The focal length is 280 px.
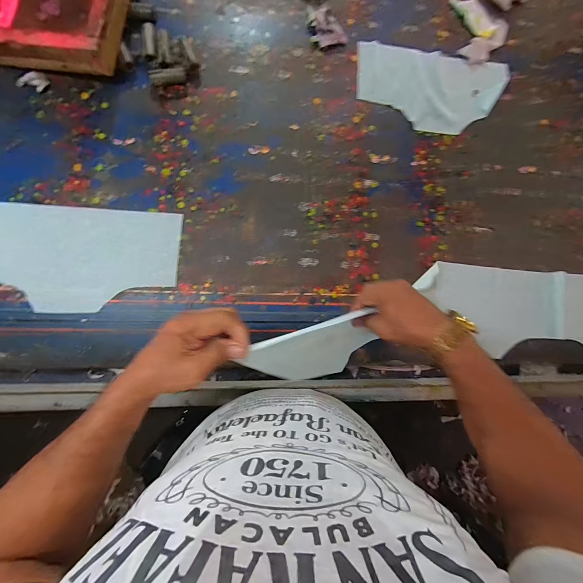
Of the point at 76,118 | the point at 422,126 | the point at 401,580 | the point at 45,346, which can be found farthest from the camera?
the point at 422,126

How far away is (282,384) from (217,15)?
68.2 cm

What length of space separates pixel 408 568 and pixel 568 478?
0.751 ft

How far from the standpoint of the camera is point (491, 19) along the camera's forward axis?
591 mm

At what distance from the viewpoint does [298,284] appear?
475mm

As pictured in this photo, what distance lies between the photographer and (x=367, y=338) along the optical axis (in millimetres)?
473

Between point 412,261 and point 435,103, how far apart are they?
0.324 meters

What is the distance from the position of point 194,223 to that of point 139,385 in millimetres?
279

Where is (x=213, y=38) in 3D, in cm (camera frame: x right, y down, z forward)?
(-14.4, -46.8, 51.2)

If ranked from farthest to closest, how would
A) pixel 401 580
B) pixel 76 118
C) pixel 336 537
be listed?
pixel 76 118, pixel 336 537, pixel 401 580

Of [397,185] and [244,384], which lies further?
[397,185]

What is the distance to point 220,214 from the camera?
1.553 feet

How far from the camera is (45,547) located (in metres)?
0.261

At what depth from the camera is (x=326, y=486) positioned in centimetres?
22.1

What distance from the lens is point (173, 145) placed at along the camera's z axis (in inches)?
18.82

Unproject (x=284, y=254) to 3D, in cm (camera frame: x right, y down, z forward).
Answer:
(-1.3, -6.4, 48.0)

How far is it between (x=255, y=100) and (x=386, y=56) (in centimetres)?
26.7

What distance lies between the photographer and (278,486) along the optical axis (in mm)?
218

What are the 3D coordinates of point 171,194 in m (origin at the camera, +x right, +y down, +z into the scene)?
(-0.203, -0.164, 0.467)

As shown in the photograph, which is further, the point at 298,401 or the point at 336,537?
the point at 298,401

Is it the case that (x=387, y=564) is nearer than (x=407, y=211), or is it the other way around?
(x=387, y=564)

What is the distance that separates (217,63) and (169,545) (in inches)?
26.33

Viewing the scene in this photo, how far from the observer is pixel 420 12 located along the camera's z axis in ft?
1.911
